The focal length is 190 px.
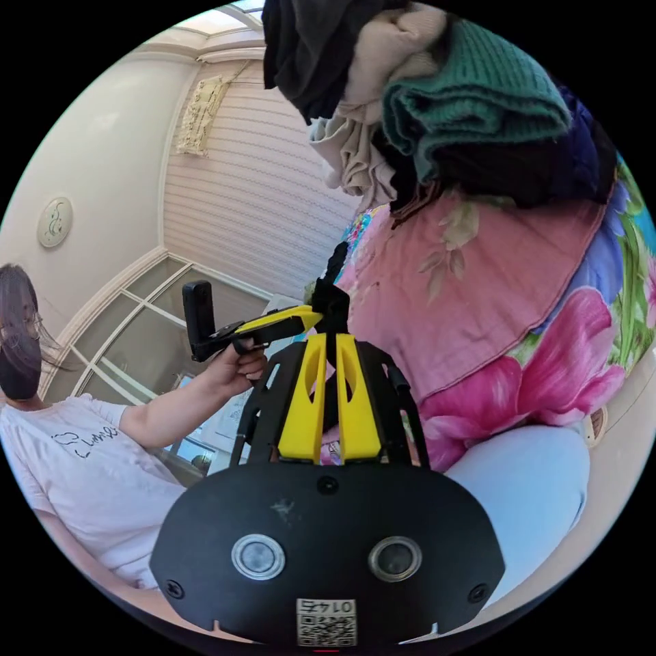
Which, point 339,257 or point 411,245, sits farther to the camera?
point 339,257

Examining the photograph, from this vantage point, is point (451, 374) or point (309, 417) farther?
point (451, 374)

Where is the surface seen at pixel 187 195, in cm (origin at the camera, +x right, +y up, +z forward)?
(-174.9, 172.9, 162.2)

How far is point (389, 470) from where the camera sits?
0.05 metres

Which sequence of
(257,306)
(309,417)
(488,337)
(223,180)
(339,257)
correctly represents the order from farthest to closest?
(257,306)
(223,180)
(339,257)
(488,337)
(309,417)

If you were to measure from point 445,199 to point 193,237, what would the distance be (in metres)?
2.95

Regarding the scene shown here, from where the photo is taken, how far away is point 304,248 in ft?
7.11

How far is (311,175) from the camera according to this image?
151.1 cm

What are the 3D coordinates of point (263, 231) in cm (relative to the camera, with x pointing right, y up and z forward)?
(-77.2, 121.7, 203.4)

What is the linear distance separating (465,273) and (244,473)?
25.9cm

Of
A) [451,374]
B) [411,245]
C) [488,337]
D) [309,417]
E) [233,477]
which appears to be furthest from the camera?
[411,245]

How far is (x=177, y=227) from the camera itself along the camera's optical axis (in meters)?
1.94

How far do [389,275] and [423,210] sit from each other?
6.69 inches

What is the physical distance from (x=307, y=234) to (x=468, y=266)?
7.139 feet

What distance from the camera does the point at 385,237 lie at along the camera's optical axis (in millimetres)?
521

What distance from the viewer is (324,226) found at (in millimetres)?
1944

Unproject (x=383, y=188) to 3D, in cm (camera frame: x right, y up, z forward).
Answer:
(12.0, 31.2, 33.4)

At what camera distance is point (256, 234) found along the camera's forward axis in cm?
205.4

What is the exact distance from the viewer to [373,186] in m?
0.34

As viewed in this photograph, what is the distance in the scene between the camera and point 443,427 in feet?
0.53

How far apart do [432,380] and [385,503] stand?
0.18 metres

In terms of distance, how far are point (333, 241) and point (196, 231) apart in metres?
1.85

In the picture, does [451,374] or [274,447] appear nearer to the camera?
[274,447]
